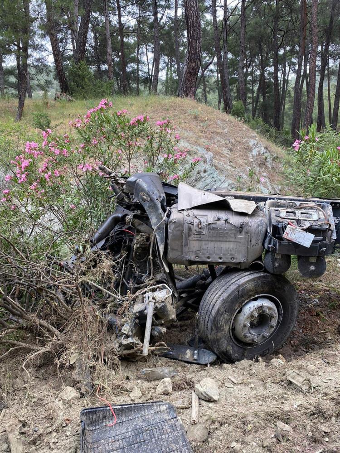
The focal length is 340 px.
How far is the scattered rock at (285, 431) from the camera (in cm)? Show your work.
Edges: (280, 421), (280, 442)
Physical span: about 13.8 cm
Span in the image = 442 - 421 = 21 px
Depth = focal length * physical span / span in the image = 340 * 13.8 / 21 = 223.4 cm
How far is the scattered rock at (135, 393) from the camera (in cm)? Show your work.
Edges: (135, 386), (135, 399)
Physical span: about 11.2 cm
Span in the image = 399 - 386 = 13 px
Depth = focal length * physical span / span in the image = 340 * 11.2 / 13 = 292.9 cm
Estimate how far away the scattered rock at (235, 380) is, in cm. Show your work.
Edges: (227, 377), (241, 383)
Physical span: about 12.8 cm
Span in the image = sqrt((241 - 227)^2 + (383 - 377)^2) = 15 px
Depth = focal length * physical span / span in the image = 340 * 12.8 / 15 = 290.1 cm
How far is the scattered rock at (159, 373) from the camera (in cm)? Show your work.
Edges: (141, 374), (176, 371)
Physical span: about 31.0 cm
Span in the image = sqrt((176 - 141)^2 + (374 - 371)^2) = 35 px
Depth = focal length * physical span / span in the image = 340 * 31.0 / 35 = 301.1 cm
